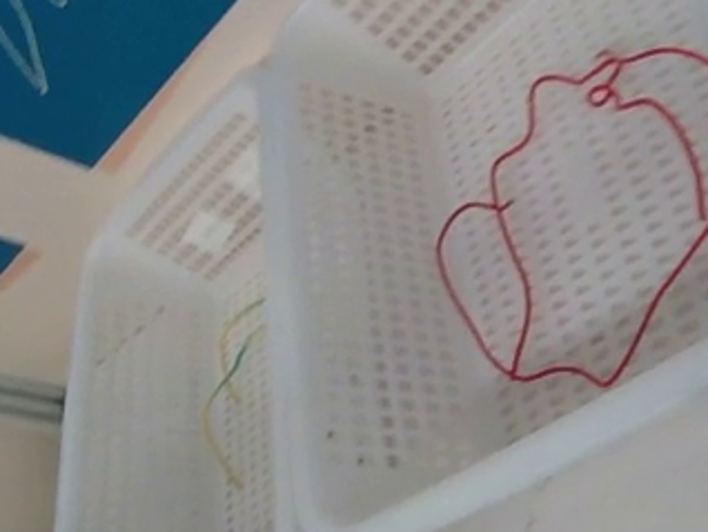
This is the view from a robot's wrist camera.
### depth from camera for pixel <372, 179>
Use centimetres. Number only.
52

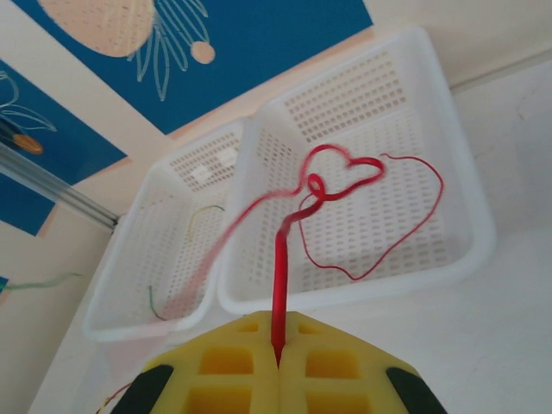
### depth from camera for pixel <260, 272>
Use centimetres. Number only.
40

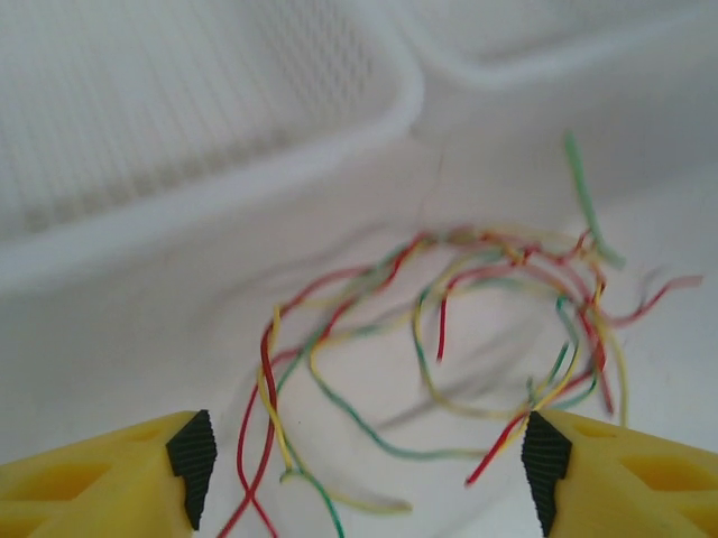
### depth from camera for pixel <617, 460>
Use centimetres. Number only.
7

